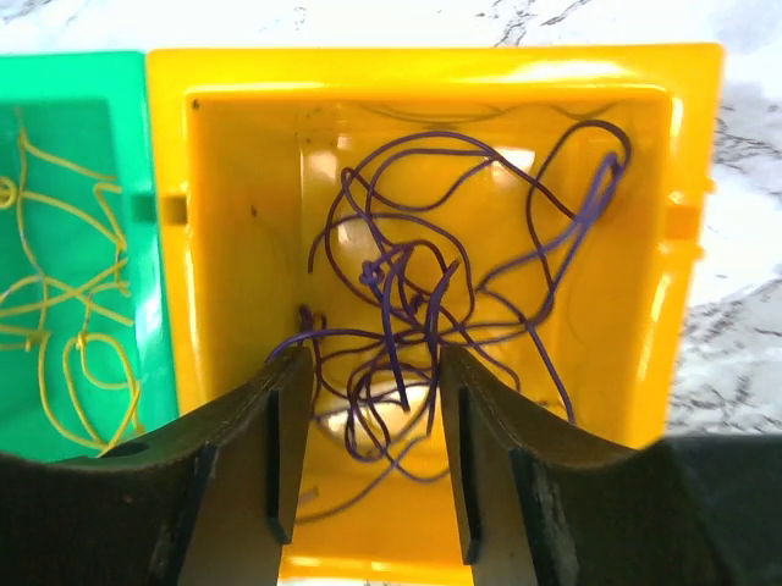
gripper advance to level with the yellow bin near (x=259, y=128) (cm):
4.4
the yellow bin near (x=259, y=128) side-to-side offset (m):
0.032 to the left
